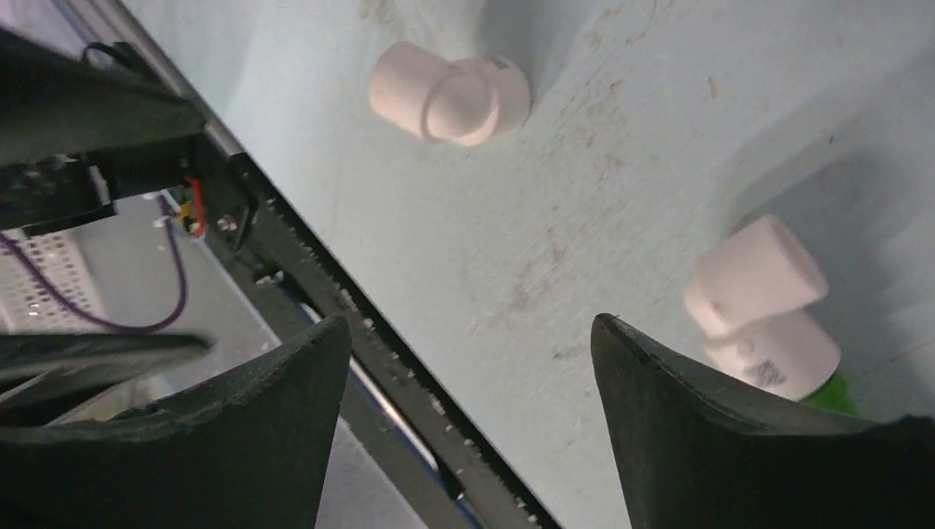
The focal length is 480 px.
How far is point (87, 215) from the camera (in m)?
0.33
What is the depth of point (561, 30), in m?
0.20
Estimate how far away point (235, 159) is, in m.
0.38
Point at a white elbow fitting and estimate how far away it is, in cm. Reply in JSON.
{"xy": [459, 101], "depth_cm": 19.2}
